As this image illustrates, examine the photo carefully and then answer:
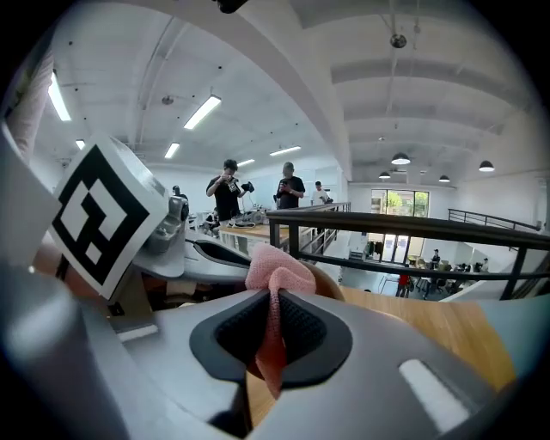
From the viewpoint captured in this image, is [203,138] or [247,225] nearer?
[247,225]

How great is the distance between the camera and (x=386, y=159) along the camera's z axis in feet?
16.098

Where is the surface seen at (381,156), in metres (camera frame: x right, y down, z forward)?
(5.185, -3.255, 4.840)

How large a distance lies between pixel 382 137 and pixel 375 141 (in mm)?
1569

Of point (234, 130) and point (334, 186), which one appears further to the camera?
point (334, 186)

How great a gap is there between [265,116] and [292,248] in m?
4.514

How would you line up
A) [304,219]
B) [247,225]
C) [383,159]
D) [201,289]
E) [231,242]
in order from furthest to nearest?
[383,159], [231,242], [247,225], [304,219], [201,289]

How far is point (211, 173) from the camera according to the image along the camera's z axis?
599.5 cm

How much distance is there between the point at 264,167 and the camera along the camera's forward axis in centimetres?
628.0

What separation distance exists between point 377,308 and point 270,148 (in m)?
6.526

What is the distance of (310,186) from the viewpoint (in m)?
5.511

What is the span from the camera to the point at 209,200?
6.027 meters

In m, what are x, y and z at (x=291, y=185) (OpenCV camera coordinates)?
(0.301, -0.666, 2.178)

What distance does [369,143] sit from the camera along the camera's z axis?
4.153m

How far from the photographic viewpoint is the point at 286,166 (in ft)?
6.932

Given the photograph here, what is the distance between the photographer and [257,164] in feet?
20.904

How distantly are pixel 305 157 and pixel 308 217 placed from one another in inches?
223.69

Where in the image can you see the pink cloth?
(273, 269)
